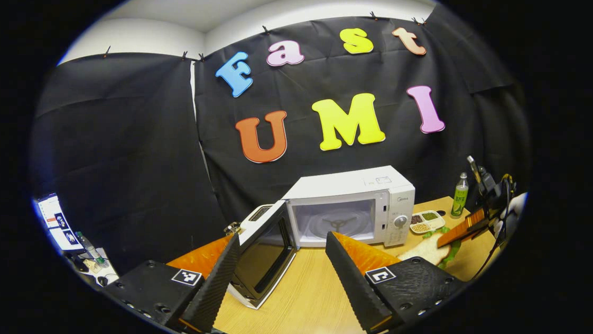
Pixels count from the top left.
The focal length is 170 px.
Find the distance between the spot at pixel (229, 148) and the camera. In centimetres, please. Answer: Roughly 96.5 centimetres
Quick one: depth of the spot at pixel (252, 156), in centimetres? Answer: Roughly 95.9 centimetres
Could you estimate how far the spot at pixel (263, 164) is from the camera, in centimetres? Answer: Roughly 95.7 centimetres
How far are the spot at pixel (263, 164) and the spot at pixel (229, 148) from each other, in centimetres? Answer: Roughly 25.1 centimetres
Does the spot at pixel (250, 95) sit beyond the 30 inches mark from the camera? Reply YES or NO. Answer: YES
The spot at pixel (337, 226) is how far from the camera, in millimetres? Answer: Roughly 617 millimetres
